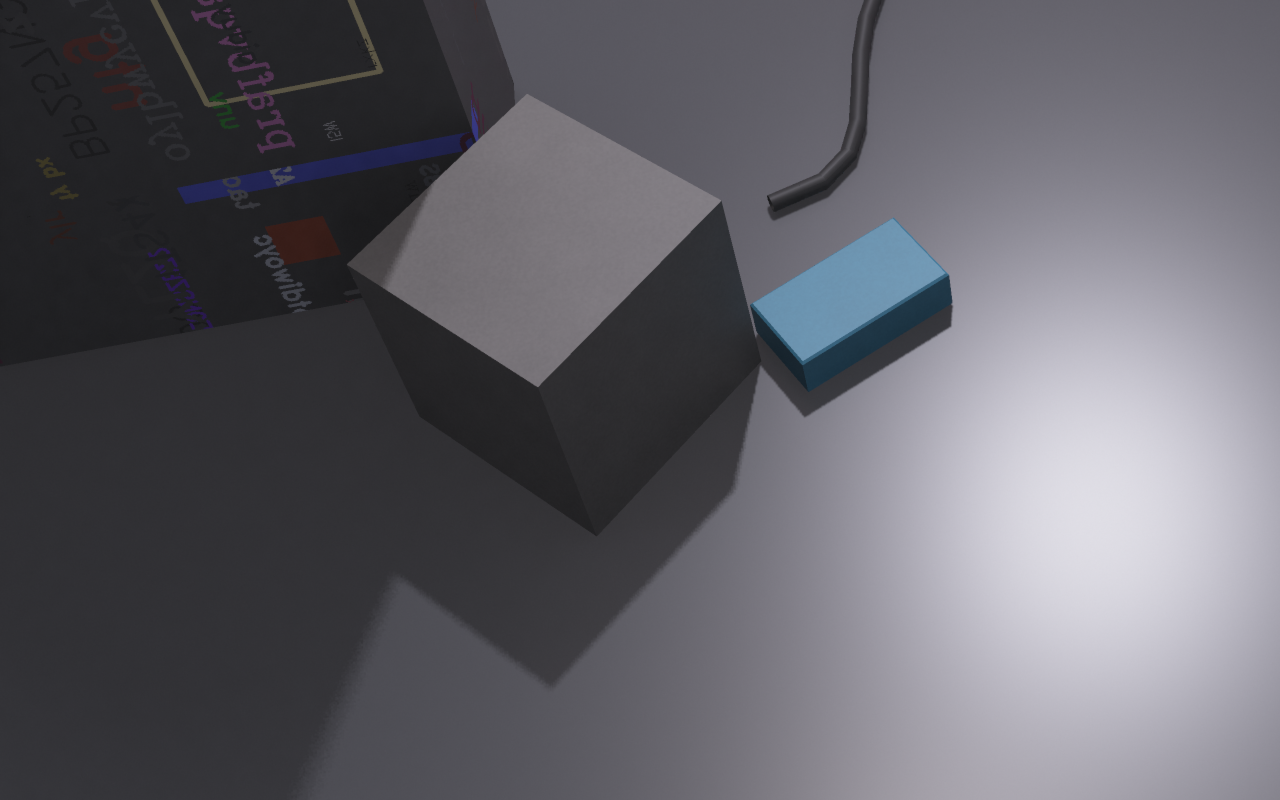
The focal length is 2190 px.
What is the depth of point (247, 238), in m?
0.45
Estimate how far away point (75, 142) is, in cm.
42.3
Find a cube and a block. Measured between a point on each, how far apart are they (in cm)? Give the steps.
Cube: at (562, 309), depth ≈ 39.2 cm
Block: at (851, 304), depth ≈ 43.1 cm
Offset across the image ≈ 5.6 cm
Depth offset = 43.1 - 39.2 = 3.9 cm
Distance = √(offset across the image² + depth offset²) = √(5.6² + 3.9²) = 6.8 cm
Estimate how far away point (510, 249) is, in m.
0.40
